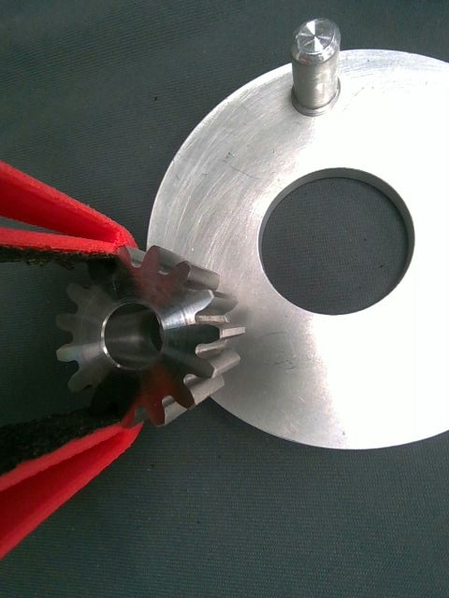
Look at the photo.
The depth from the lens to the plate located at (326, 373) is 0.11 m.
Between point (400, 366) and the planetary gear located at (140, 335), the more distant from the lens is point (400, 366).
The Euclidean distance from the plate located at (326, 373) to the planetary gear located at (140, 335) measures 0.06 m.
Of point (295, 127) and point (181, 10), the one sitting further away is point (181, 10).
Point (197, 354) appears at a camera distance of 0.08 m.
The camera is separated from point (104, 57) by 0.15 m.
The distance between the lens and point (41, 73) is 0.16 m.
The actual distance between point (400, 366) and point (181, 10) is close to 0.16 m.
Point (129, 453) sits 0.14 m from the camera.
